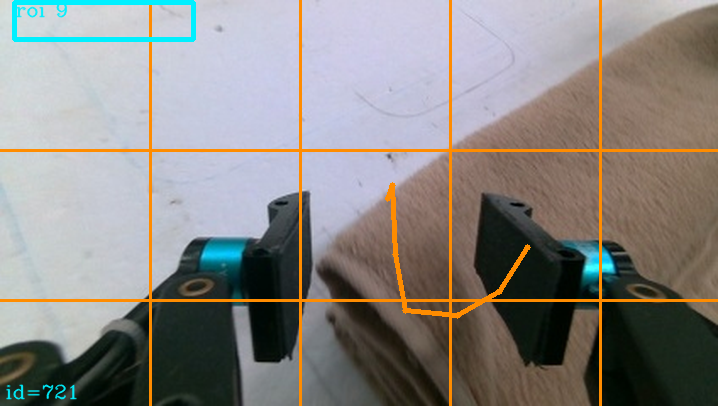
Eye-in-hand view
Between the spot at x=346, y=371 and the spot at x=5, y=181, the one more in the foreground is the spot at x=346, y=371.
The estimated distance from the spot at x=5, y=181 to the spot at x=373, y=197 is 6.8 inches.
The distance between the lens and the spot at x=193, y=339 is 2.2 inches.
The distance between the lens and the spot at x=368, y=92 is 9.4 inches.
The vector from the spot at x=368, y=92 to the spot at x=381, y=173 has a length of 2.6 inches.
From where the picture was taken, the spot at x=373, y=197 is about 7.6 inches away.
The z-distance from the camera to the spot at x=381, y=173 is 8.0 inches.
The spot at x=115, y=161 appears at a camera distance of 7.2 inches.
